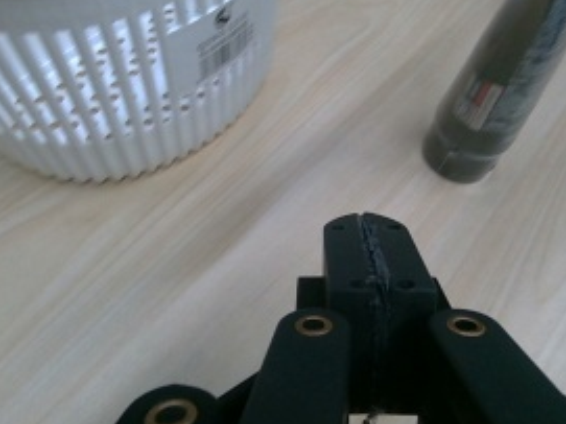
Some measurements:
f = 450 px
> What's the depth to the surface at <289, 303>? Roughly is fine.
Close to 18 cm.
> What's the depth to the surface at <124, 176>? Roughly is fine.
Close to 21 cm.
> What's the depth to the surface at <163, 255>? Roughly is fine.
Close to 19 cm.
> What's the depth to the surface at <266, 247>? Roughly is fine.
Close to 20 cm.
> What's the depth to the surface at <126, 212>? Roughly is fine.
Close to 20 cm.
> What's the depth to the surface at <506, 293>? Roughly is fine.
Close to 19 cm.
